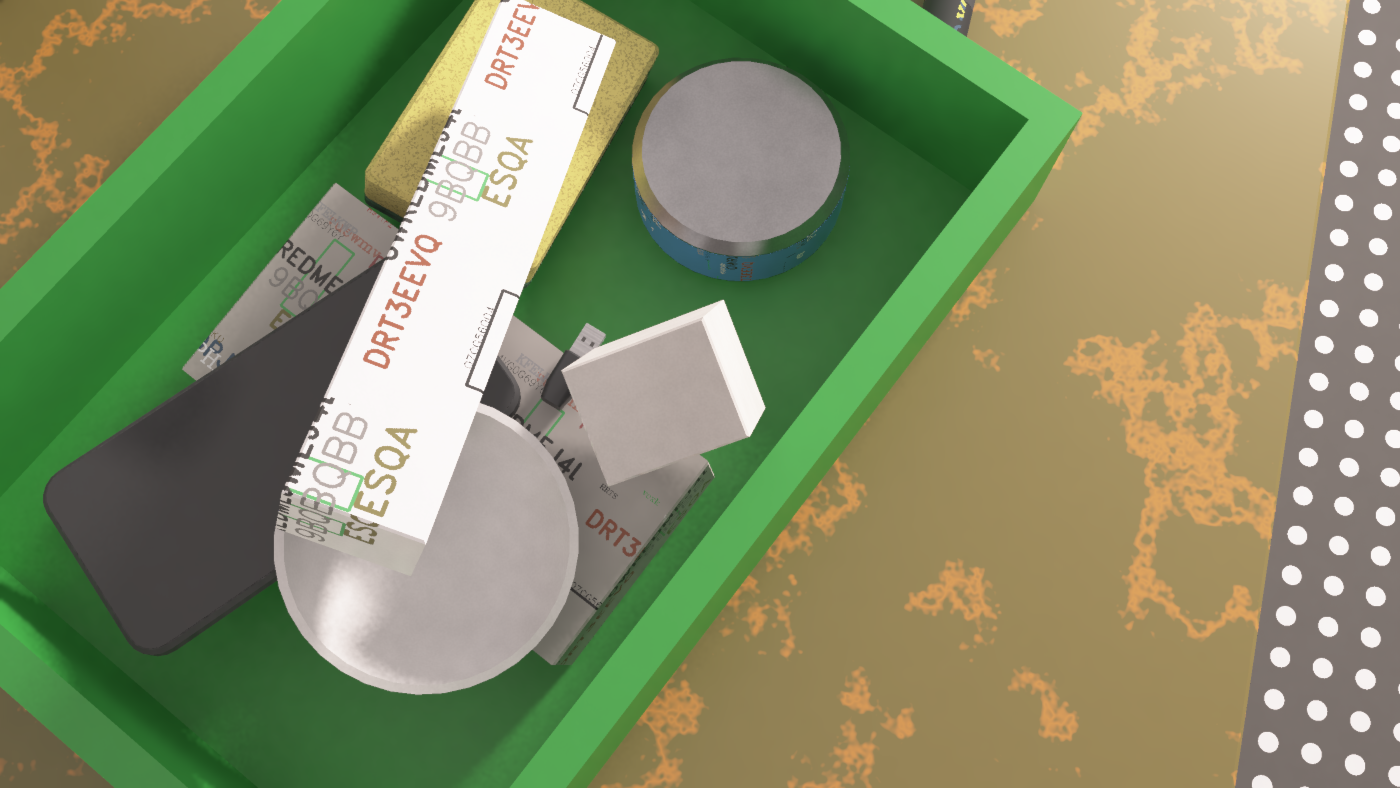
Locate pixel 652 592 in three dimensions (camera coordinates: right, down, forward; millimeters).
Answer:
(-18, 75, 516)

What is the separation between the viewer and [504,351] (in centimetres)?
49.5

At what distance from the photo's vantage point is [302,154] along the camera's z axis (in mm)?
556

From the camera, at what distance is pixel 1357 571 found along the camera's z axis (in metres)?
1.324

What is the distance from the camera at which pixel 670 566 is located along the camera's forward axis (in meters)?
0.518

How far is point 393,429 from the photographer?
1.333ft

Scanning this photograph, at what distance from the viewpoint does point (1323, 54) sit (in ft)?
1.912

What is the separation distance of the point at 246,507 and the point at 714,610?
0.545 ft

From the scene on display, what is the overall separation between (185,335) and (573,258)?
0.515 feet

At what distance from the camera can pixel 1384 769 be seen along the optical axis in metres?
1.272

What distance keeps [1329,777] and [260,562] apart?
1.129 meters

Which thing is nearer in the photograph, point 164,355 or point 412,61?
point 164,355

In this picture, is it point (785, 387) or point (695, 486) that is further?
point (785, 387)

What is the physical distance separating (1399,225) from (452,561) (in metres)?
1.275

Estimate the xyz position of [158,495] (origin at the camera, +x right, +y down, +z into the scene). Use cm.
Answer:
(-18.6, 3.5, 47.0)

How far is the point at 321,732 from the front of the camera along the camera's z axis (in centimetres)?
50.1
